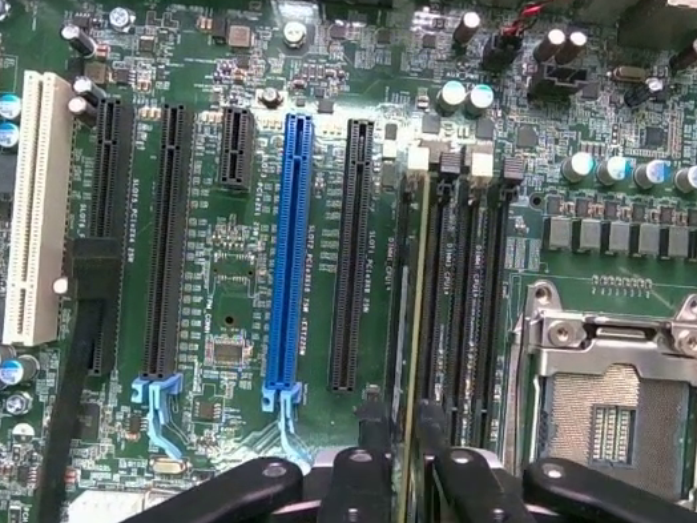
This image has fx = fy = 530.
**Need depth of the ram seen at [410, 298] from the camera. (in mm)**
177 mm

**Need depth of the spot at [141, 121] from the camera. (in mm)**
181 mm

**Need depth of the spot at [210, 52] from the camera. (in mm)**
181 mm

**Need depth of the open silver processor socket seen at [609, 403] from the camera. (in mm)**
178 mm

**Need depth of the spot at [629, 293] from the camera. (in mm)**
181 mm

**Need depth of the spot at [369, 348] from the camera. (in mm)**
180 mm

